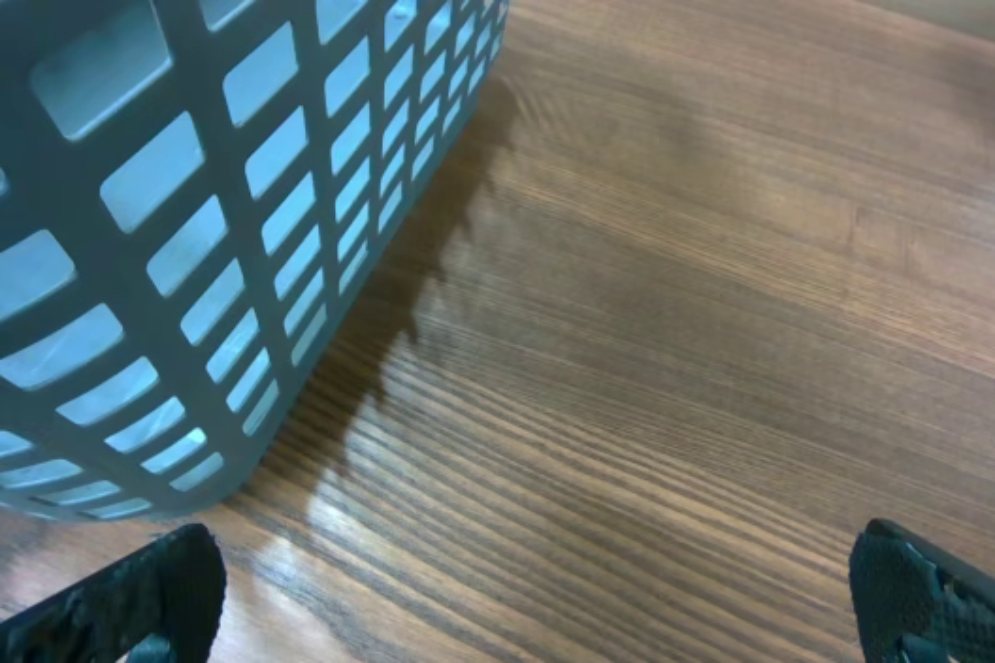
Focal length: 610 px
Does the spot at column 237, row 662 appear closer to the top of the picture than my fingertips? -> No.
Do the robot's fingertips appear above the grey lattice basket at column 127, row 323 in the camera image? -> No.
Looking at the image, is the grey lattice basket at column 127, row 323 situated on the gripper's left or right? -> Looks like left.
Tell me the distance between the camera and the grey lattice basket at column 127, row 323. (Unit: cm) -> About 13.0 cm.
